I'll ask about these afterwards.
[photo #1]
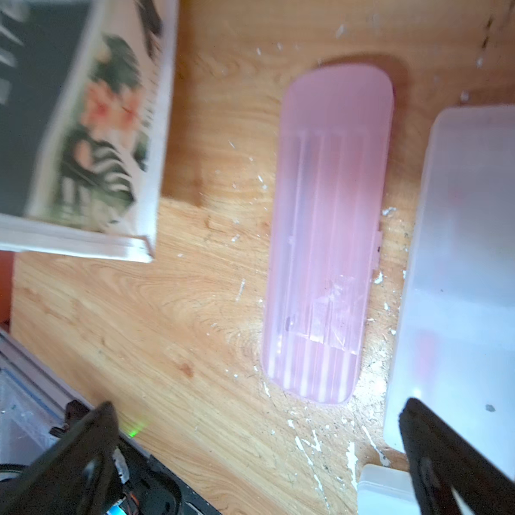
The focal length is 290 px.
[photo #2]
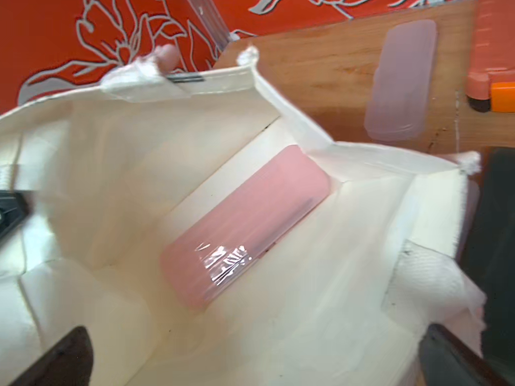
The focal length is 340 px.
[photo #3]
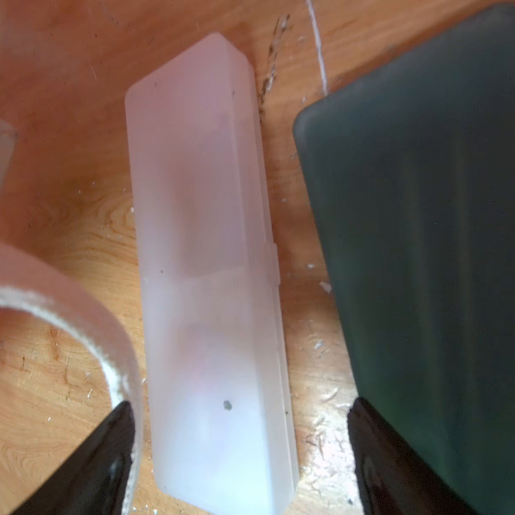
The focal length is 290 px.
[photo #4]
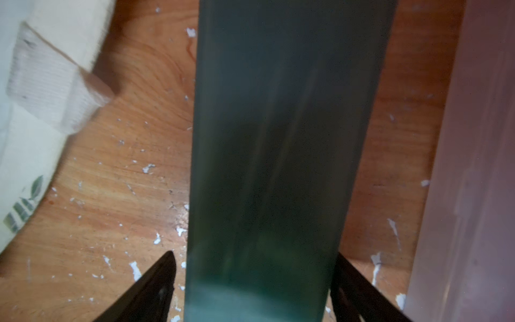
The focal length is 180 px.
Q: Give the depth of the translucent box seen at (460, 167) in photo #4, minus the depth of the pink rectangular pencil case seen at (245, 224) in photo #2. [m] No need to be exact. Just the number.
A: -0.27
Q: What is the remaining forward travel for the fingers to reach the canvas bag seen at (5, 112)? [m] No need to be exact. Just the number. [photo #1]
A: 0.10
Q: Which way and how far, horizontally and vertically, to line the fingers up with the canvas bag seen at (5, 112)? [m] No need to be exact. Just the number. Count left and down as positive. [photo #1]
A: (0.13, -0.08)
